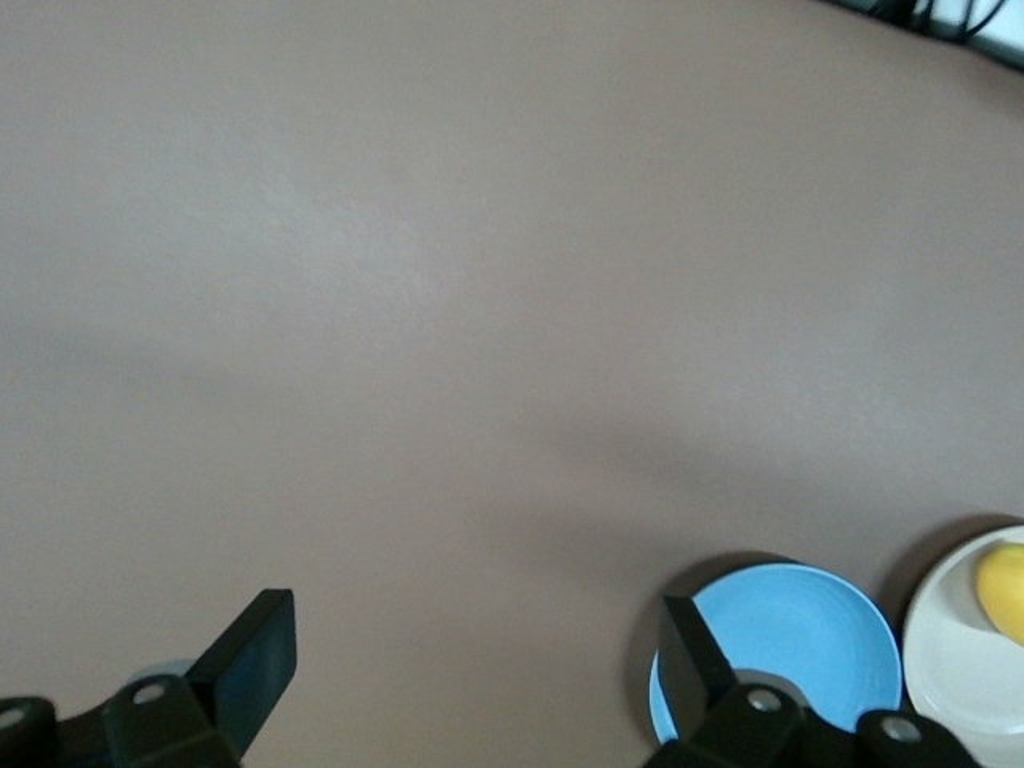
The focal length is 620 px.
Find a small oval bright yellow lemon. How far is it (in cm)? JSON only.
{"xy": [1000, 567], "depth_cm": 46.2}
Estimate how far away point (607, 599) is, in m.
0.49
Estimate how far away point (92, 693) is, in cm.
48.7
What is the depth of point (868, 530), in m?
0.49
